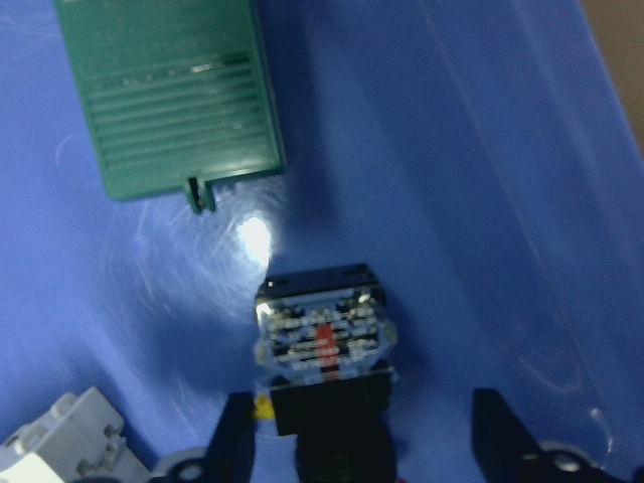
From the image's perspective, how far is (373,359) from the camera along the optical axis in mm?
120

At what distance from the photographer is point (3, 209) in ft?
0.450

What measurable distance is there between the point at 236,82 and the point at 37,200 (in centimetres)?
7.5

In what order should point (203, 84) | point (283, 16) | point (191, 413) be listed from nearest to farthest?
point (203, 84)
point (283, 16)
point (191, 413)

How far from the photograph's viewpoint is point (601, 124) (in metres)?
0.129

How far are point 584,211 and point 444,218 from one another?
3.8 centimetres

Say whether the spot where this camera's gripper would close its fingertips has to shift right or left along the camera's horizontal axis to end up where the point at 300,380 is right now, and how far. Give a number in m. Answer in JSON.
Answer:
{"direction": "left", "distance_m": 0.019}

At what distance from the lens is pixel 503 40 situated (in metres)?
0.124

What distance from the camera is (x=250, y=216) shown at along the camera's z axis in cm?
14.2

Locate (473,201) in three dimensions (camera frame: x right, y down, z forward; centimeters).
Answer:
(4.6, -1.3, 14.4)

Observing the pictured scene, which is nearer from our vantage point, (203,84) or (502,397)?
(203,84)

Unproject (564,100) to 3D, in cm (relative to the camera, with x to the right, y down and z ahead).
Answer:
(6.5, -3.9, 12.7)

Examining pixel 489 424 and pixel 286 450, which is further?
pixel 286 450

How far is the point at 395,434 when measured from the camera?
0.157 metres

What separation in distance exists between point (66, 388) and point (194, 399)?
0.040 metres

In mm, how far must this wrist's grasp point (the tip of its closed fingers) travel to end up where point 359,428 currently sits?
39

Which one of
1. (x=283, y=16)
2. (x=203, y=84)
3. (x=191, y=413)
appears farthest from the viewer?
(x=191, y=413)

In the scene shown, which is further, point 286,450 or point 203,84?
point 286,450

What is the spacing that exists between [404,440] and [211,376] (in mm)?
68

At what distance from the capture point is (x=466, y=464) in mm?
160

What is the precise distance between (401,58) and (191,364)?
114 mm

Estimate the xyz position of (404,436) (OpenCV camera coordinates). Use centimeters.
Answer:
(2.7, 6.5, 15.8)

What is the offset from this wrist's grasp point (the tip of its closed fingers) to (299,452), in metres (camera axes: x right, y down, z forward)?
(-0.019, -0.001, -0.034)

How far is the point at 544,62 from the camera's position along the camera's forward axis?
0.407ft

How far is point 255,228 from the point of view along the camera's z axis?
0.143 m
